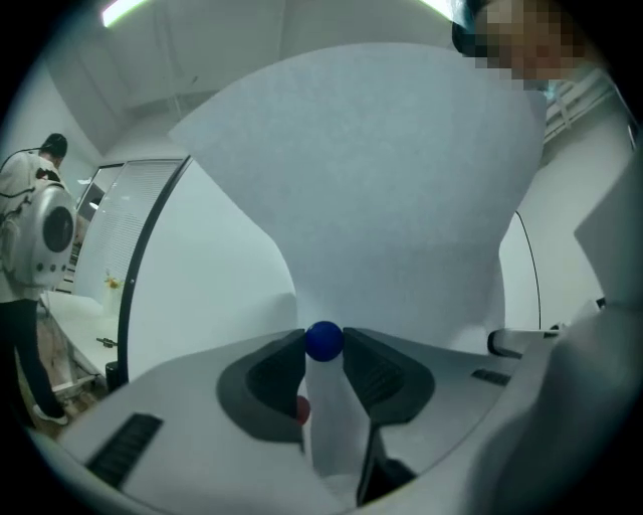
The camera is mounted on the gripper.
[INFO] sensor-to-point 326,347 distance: 0.102 meters
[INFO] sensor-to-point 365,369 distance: 0.072 meters
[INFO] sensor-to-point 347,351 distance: 0.100 meters
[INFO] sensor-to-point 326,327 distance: 0.105 meters
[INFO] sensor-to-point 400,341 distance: 0.075 meters
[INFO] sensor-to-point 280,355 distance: 0.070 meters
